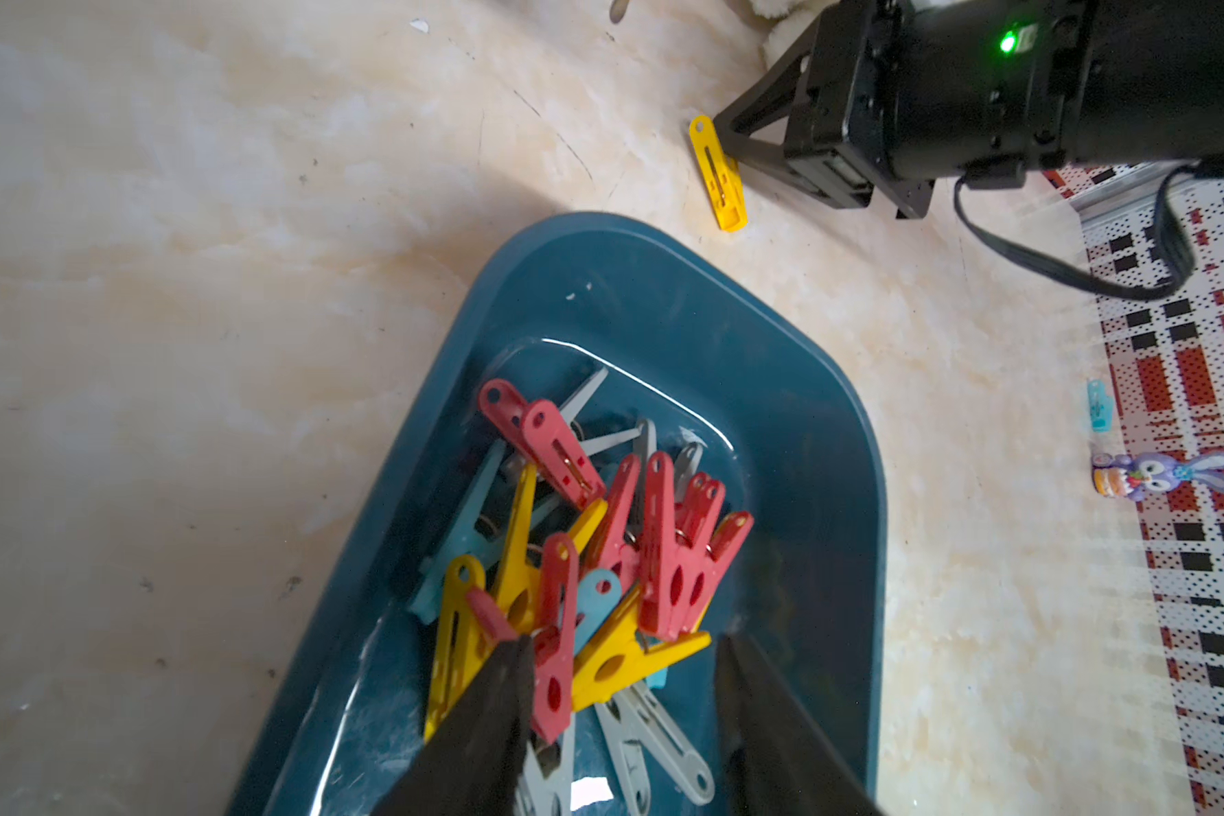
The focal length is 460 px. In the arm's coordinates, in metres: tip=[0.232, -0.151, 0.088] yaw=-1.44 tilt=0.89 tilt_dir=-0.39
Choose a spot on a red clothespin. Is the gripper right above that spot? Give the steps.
Red clothespin: at (535, 428)
Spot straight below the gripper: (545, 628)
Gap right in the picture: about -0.006 m
Gap up in the picture: about 0.052 m
Picture right, in the arm's axes = (cos(yaw), sin(yaw)) = (cos(-1.44), sin(-1.44)) = (0.130, -0.991)
Picture up, in the arm's axes = (-sin(yaw), cos(yaw)) = (0.991, 0.130)
Move = gap right * picture right + gap up * picture up = -0.006 * (0.130, -0.991) + 0.052 * (0.991, 0.130) = (0.051, 0.013) m
Goal = tip + move = (0.232, -0.151) + (0.051, 0.013) = (0.283, -0.138) m
Length of the move = sqrt(0.051^2 + 0.013^2) = 0.053 m
Lined up (within 0.02 m)? 0.053 >= 0.02, so no
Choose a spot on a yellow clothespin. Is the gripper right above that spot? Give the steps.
Yellow clothespin: at (718, 168)
Spot straight below the gripper: (545, 628)
Gap right in the picture: about 0.098 m
Gap up in the picture: about 0.199 m
Picture right, in the arm's axes = (cos(yaw), sin(yaw)) = (cos(-1.44), sin(-1.44)) = (0.130, -0.991)
Picture up, in the arm's axes = (-sin(yaw), cos(yaw)) = (0.991, 0.130)
Move = gap right * picture right + gap up * picture up = 0.098 * (0.130, -0.991) + 0.199 * (0.991, 0.130) = (0.210, -0.071) m
Goal = tip + move = (0.232, -0.151) + (0.210, -0.071) = (0.442, -0.222) m
Length of the move = sqrt(0.210^2 + (-0.071)^2) = 0.222 m
Lined up (within 0.02 m)? 0.222 >= 0.02, so no
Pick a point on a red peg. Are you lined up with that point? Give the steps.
Red peg: at (612, 554)
Spot straight below the gripper: (545, 628)
Gap right in the picture: about 0.028 m
Gap up in the picture: about 0.018 m
Picture right, in the arm's axes = (cos(yaw), sin(yaw)) = (cos(-1.44), sin(-1.44)) = (0.130, -0.991)
Picture up, in the arm's axes = (-sin(yaw), cos(yaw)) = (0.991, 0.130)
Move = gap right * picture right + gap up * picture up = 0.028 * (0.130, -0.991) + 0.018 * (0.991, 0.130) = (0.021, -0.025) m
Goal = tip + move = (0.232, -0.151) + (0.021, -0.025) = (0.253, -0.176) m
Length of the move = sqrt(0.021^2 + (-0.025)^2) = 0.033 m
Lined up (within 0.02 m)? 0.033 >= 0.02, so no
